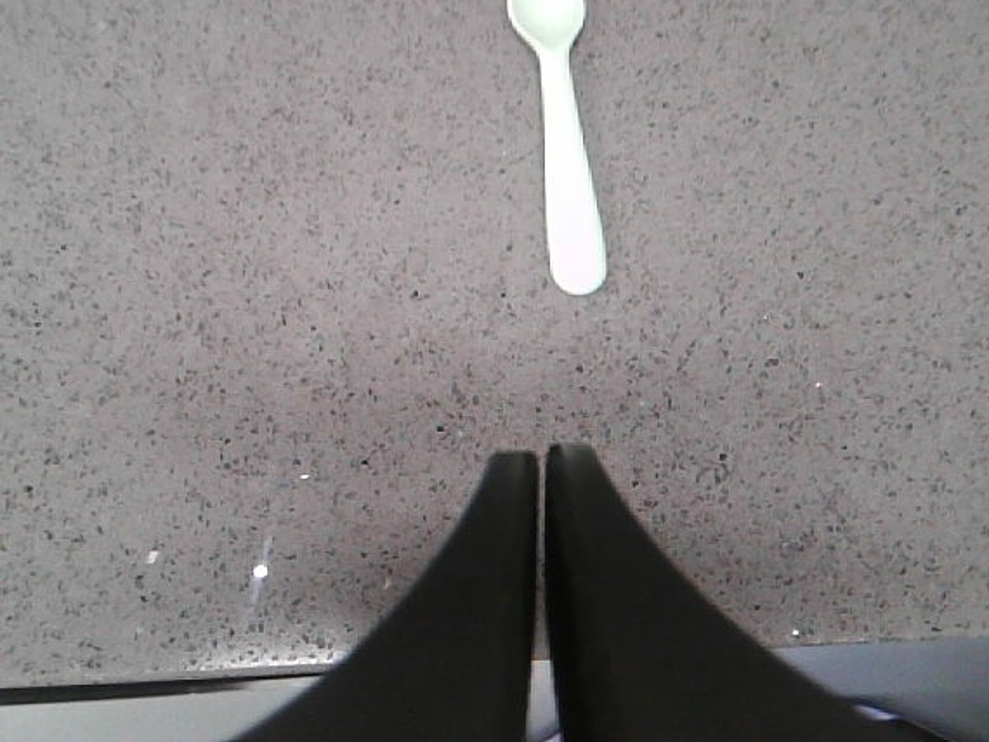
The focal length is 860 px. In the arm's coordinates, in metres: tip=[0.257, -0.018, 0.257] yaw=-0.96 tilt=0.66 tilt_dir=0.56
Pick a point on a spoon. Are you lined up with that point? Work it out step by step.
Spoon: pixel (545, 4)
Where the gripper would land, going straight down: (501, 520)
Gap right in the image ≈ 0.013 m
Gap up in the image ≈ 0.206 m
Image right, in the arm's axes = (cos(yaw), sin(yaw)) = (cos(-0.96), sin(-0.96)) = (0.574, -0.819)
Image up, in the arm's axes = (-sin(yaw), cos(yaw)) = (0.819, 0.574)
Move = gap right × image right + gap up × image up = 0.013 × (0.574, -0.819) + 0.206 × (0.819, 0.574) = (0.176, 0.108) m
New position = tip + move = (0.257, -0.018) + (0.176, 0.108) = (0.433, 0.090) m
Distance to move = √(0.176² + 0.108²) = 0.206 m
Lined up (within 0.02 m)? 0.206 ≥ 0.02, so no
